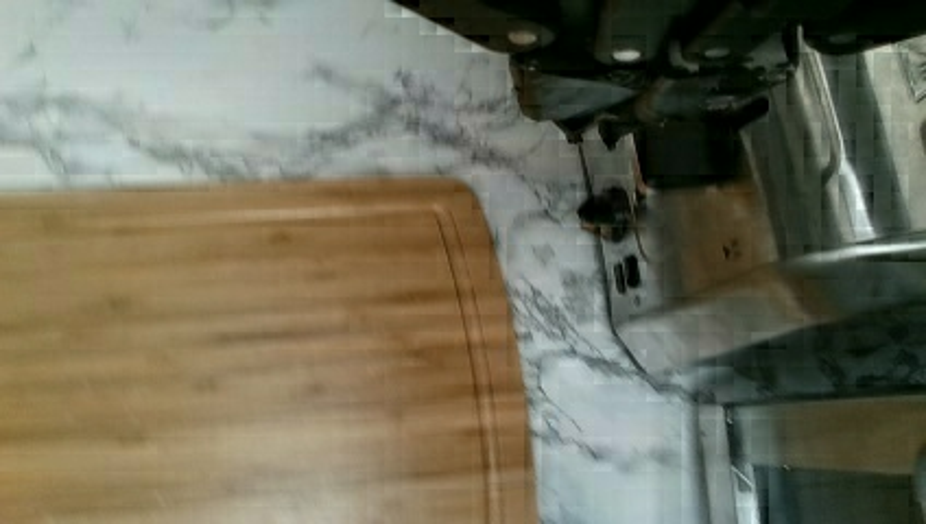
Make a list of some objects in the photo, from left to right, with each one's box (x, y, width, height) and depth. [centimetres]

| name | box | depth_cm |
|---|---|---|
| wooden cutting board | [0, 179, 537, 345] | 33.9 |
| stainless steel sink | [727, 395, 199, 129] | 26.7 |

